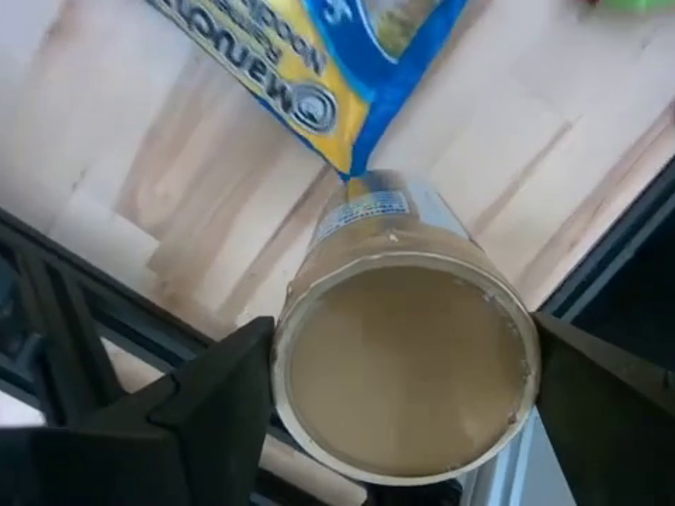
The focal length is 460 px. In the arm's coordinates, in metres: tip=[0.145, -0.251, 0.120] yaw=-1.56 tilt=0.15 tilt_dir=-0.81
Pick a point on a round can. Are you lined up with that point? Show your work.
Round can: pixel (407, 366)
Where the gripper would land: (406, 336)
Offset right in the image ≈ -0.002 m
Offset up in the image ≈ -0.003 m
Image right, in the arm's axes = (cos(yaw), sin(yaw)) = (cos(-1.56), sin(-1.56)) = (0.011, -1.000)
Image up, in the arm's axes = (-sin(yaw), cos(yaw)) = (1.000, 0.011)
Move = offset right · image right + offset up · image up = -0.002 · (0.011, -1.000) + (-0.003) · (1.000, 0.011) = (-0.003, 0.002) m
Goal = tip + move = (0.145, -0.251) + (-0.003, 0.002) = (0.142, -0.249) m
Distance to move = √((-0.003)² + 0.002²) = 0.004 m
Lined up (within 0.02 m)? 0.004 < 0.02, so yes
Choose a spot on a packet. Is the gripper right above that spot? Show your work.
Packet: pixel (328, 56)
Where the gripper would land: (406, 336)
Offset right in the image ≈ -0.015 m
Offset up in the image ≈ 0.077 m
Image right, in the arm's axes = (cos(yaw), sin(yaw)) = (cos(-1.56), sin(-1.56)) = (0.011, -1.000)
Image up, in the arm's axes = (-sin(yaw), cos(yaw)) = (1.000, 0.011)
Move = offset right · image right + offset up · image up = -0.015 · (0.011, -1.000) + 0.077 · (1.000, 0.011) = (0.077, 0.016) m
Goal = tip + move = (0.145, -0.251) + (0.077, 0.016) = (0.222, -0.235) m
Distance to move = √(0.077² + 0.016²) = 0.079 m
Lined up (within 0.02 m)? 0.079 ≥ 0.02, so no
